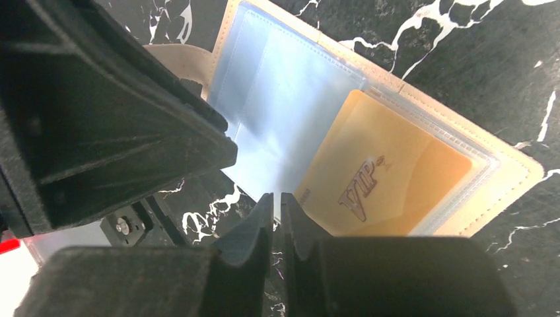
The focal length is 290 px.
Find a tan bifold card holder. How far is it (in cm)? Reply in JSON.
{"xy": [391, 168], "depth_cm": 12.9}
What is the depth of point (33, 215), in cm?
9.1
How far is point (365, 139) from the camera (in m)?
0.132
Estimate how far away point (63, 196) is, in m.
0.104
